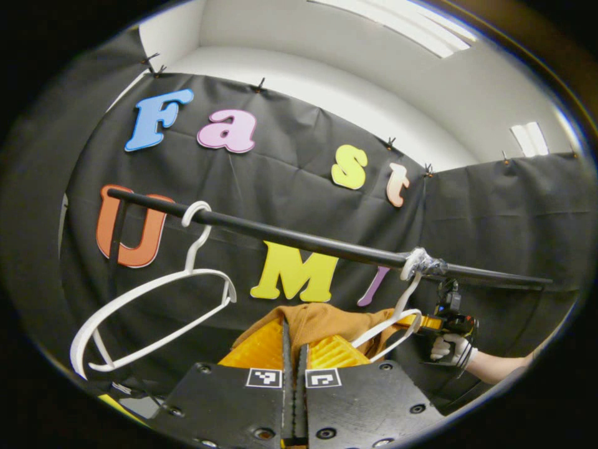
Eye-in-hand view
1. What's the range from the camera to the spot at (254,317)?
60.5 cm
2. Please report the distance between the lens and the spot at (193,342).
51.3 cm
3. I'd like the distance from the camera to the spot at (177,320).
50.7 cm
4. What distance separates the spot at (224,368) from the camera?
6.0 cm
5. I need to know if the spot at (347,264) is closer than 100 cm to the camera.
yes
